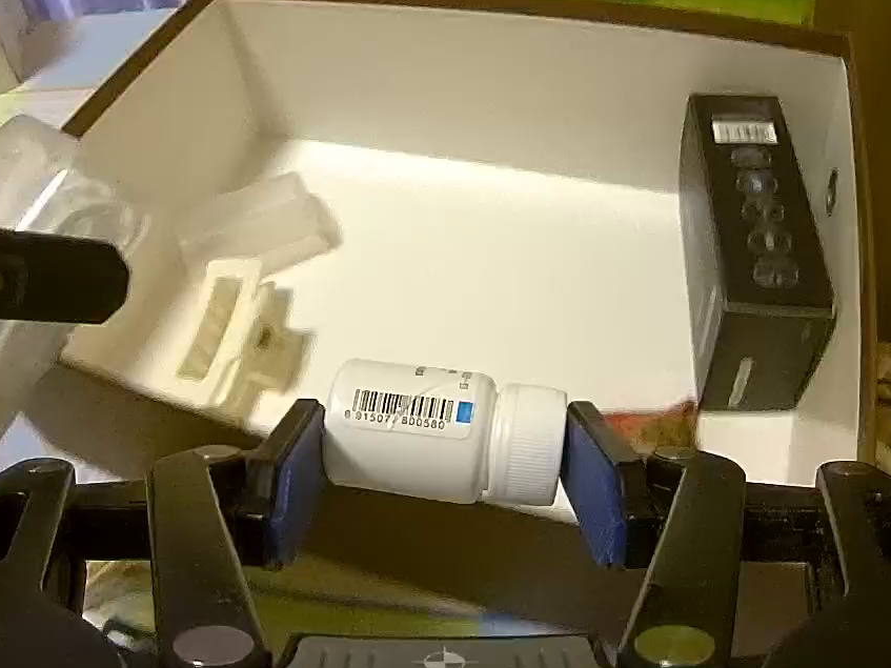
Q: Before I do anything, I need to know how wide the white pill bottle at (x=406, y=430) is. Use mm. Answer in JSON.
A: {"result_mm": 23}
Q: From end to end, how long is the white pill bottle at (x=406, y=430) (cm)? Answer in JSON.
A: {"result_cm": 4.1}
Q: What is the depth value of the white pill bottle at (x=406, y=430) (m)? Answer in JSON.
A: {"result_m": 0.131}
